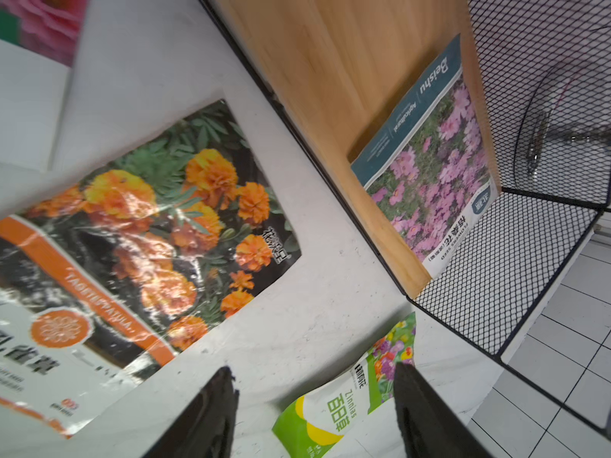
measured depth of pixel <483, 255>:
26.2 cm
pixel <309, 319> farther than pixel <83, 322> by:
8.5 cm
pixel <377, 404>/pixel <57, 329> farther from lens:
pixel <57, 329>
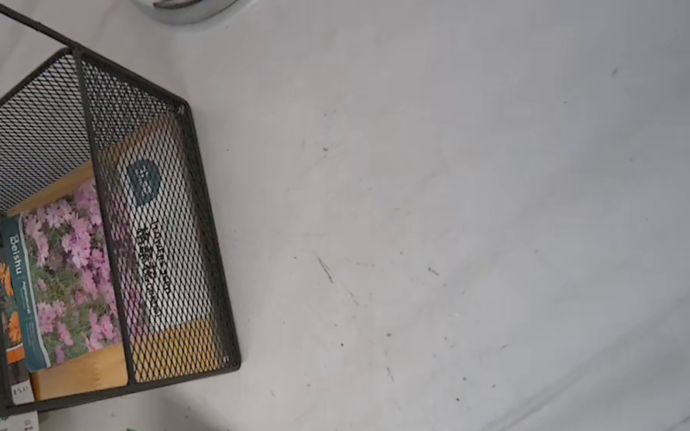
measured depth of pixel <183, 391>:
30.5 cm
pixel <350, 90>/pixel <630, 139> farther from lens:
pixel <350, 90>
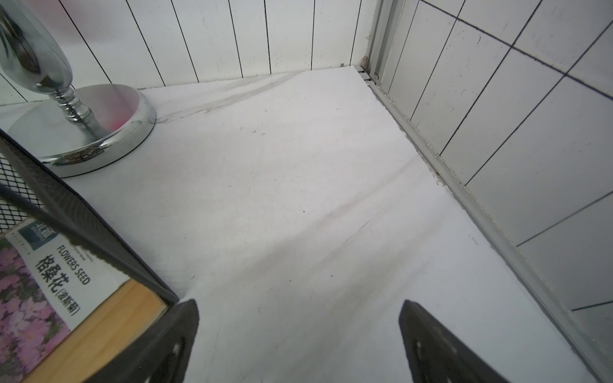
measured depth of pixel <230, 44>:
34.3 cm
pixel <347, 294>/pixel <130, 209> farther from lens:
pixel <130, 209>
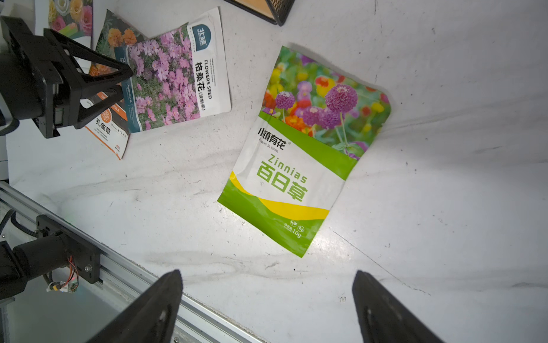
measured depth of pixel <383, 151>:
19.3 cm
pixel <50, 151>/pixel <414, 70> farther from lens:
pixel <50, 151>
